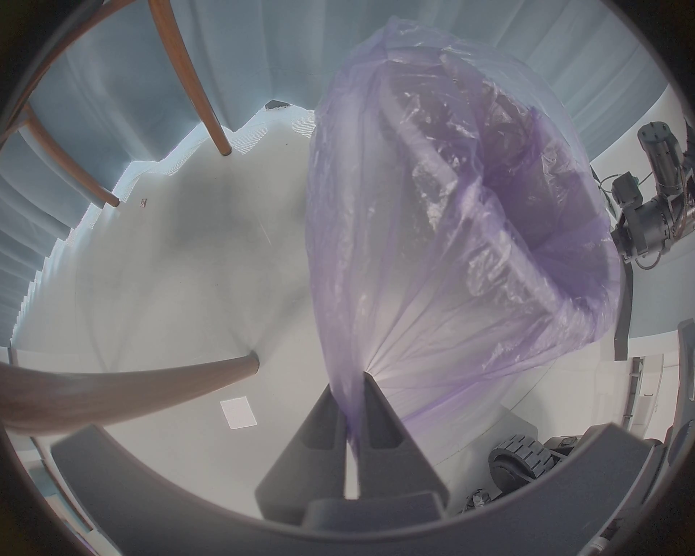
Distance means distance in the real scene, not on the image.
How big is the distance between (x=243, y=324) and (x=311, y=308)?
107 mm

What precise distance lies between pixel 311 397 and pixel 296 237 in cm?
24.9

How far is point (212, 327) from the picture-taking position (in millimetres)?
249

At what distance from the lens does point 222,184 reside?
0.998ft

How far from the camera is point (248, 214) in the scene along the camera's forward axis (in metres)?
0.296

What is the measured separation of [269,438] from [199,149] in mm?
611

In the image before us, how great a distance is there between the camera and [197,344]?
240mm

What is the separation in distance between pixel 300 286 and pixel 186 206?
0.292 meters

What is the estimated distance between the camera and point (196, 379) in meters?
0.116

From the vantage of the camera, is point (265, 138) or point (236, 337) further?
point (265, 138)

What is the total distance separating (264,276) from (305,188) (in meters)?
0.176

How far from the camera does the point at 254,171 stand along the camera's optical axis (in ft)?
1.041

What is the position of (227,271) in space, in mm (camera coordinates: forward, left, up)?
(271, 191, 12)

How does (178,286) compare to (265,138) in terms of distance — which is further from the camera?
(265,138)

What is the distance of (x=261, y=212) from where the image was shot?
0.300m

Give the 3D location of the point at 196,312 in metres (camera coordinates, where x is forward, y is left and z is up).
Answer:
(0.250, 0.242, -0.055)

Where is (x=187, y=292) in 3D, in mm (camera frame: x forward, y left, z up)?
(255, 266, -23)

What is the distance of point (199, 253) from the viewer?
0.271m

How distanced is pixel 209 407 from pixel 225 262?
0.780 feet

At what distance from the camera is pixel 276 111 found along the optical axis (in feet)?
1.206
